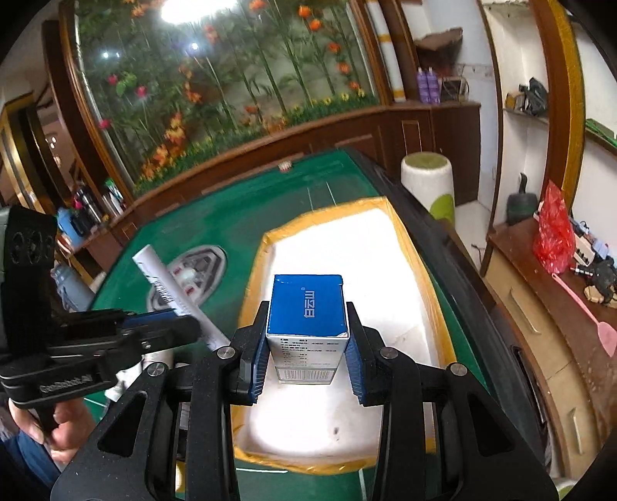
(1) How much distance separates the camera from the surface at (418, 303) in centimetres? No need to be exact. Use a full sentence.
Solution: From the viewpoint of this photo, the surface at (418, 303) is 21 cm away.
(2) Quick check: how far is the surface at (310, 218) from the surface at (318, 79) in centimetres? No need to be exact. Use a full sentence.
Solution: The distance of the surface at (310, 218) from the surface at (318, 79) is about 123 cm.
(3) Would the surface at (310, 218) be more than 23 cm from the camera in this shot?
Solution: yep
(4) Camera-to-surface at (318, 79) range in centimetres? No need to be exact. Use a full sentence.
Solution: The distance between the lens and the surface at (318, 79) is 111 cm.
(5) What is the distance between the surface at (251, 372) and the surface at (418, 303), measured point to point in centimetres? No need to be exact. Use a full sentence.
Solution: The direct distance between the surface at (251, 372) and the surface at (418, 303) works out to 19 cm.
